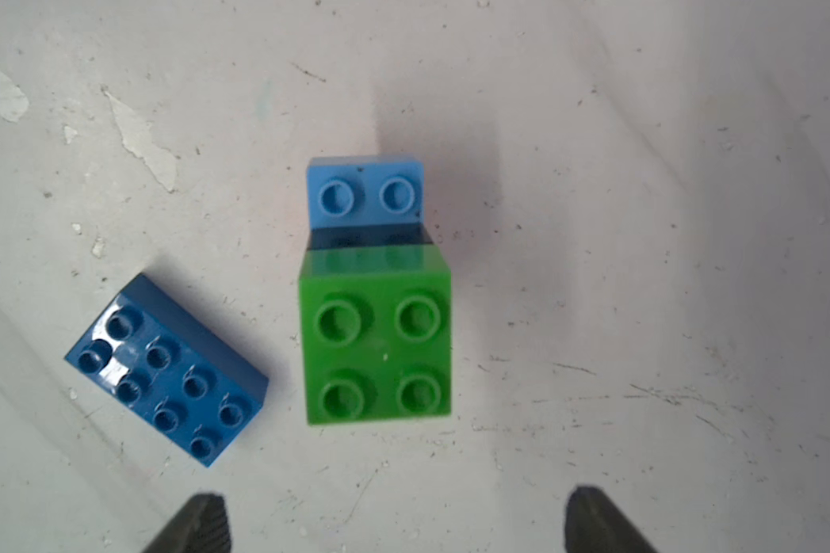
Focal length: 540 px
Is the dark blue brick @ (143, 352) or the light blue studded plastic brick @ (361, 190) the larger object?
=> The dark blue brick
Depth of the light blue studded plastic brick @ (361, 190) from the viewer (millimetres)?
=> Approximately 144 mm
